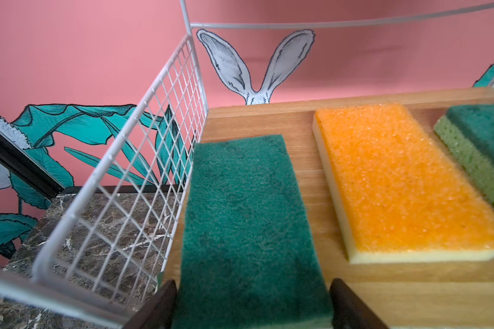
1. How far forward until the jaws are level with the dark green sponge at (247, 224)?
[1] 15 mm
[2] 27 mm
2
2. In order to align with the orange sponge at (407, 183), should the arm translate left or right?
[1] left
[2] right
2
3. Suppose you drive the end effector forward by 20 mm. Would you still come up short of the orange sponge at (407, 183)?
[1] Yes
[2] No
1
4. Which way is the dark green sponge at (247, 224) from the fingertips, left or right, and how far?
1 mm to the left
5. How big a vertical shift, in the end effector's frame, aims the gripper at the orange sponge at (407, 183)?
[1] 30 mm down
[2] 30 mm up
2
